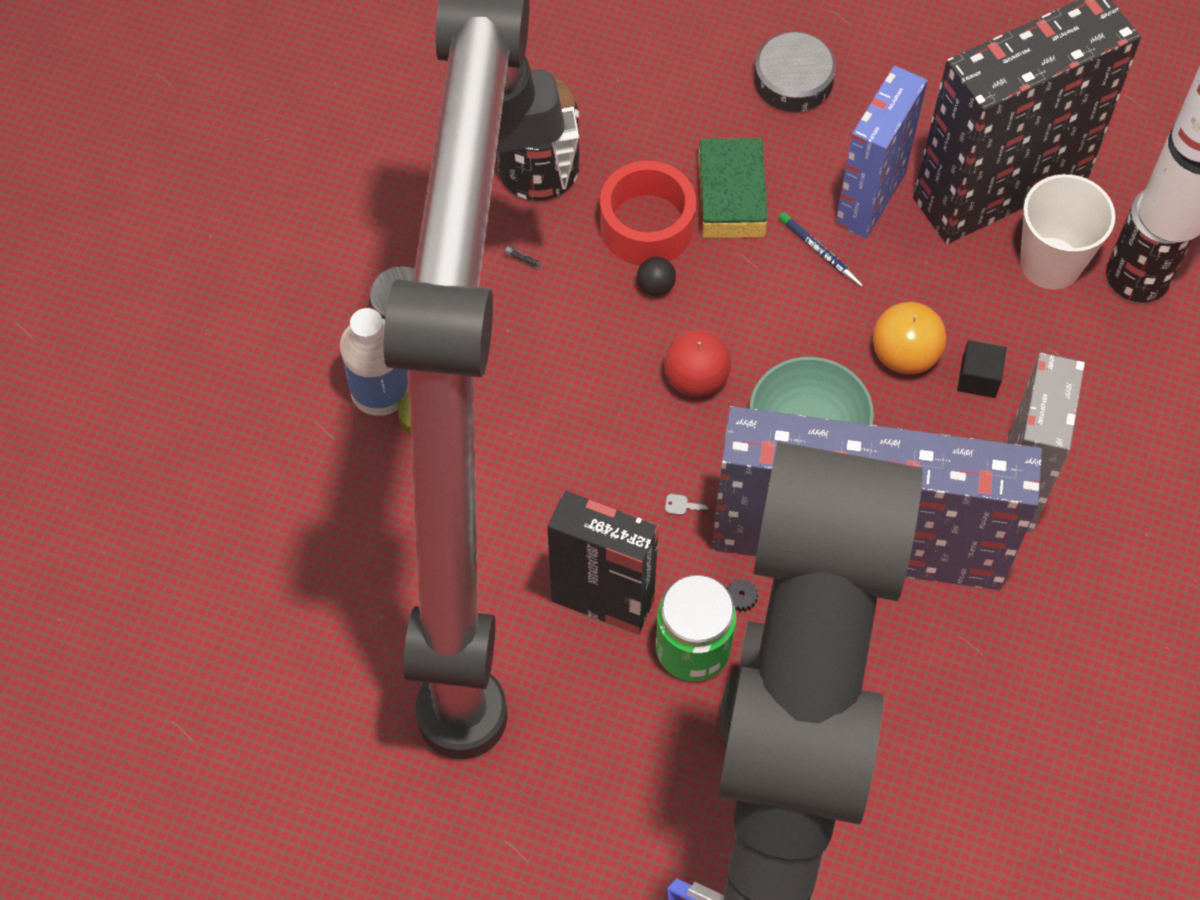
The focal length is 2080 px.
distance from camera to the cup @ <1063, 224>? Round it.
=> Close to 211 cm.
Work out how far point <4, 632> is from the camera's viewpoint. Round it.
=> The depth is 194 cm.
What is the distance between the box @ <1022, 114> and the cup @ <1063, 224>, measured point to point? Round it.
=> They're about 18 cm apart.
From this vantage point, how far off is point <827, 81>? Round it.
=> Somewhere near 218 cm.
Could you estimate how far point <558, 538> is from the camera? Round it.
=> Close to 181 cm.
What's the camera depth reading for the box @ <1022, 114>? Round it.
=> Approximately 197 cm.
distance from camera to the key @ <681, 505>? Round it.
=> About 200 cm.
